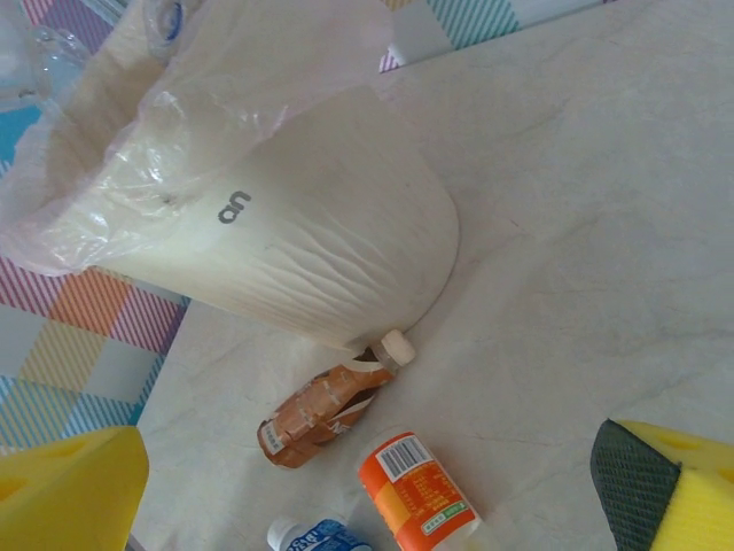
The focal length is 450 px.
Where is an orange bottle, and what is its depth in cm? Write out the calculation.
Position in the image: (419, 488)
Edge pixels: (390, 527), (452, 482)
Span in pixels = √((452 - 390)² + (527 - 482)²) = 77 px
Real span ≈ 5.3 cm
Distance from the camera = focal length · real span / span in pixels = 450 · 5.3 / 77 = 31.0 cm
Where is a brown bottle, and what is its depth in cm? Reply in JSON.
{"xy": [327, 408], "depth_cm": 39.9}
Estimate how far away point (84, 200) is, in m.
0.23
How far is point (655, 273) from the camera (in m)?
0.33
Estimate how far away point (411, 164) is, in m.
0.39
